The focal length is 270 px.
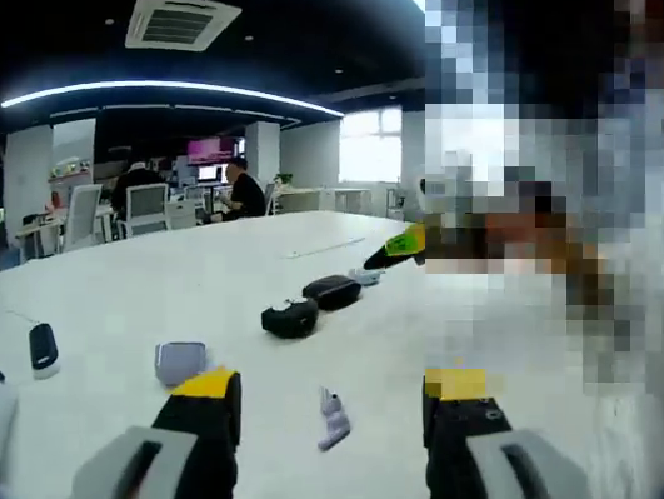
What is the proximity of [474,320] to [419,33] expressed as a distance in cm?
316.6

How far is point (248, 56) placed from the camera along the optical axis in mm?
2576

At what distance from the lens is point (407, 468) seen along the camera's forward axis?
126 mm

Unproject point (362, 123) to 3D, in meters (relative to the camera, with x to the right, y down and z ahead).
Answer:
(0.632, -2.653, 5.078)

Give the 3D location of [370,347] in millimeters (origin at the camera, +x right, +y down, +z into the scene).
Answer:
(42, 106, 272)

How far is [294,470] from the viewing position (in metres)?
0.126

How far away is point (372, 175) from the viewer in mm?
5142

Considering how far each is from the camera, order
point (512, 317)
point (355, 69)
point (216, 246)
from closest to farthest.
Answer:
1. point (512, 317)
2. point (216, 246)
3. point (355, 69)

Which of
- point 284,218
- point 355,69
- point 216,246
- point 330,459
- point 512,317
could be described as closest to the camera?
point 330,459

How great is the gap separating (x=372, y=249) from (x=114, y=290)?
0.596m

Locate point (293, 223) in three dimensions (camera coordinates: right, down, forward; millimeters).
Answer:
(-152, -102, 1022)

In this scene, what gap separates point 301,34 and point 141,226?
262.5 centimetres

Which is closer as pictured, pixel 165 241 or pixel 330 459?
pixel 330 459

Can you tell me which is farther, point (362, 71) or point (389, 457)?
point (362, 71)

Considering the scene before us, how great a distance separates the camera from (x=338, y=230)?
88.8 centimetres

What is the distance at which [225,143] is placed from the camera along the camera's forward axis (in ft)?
9.563

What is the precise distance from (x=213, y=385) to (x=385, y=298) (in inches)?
13.05

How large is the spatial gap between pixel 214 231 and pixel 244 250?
12.22 inches

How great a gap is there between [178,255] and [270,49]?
313.0cm

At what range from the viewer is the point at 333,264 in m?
0.546

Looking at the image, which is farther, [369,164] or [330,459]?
[369,164]

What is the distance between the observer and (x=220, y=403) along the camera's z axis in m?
0.077

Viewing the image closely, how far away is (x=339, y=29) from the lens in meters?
2.130
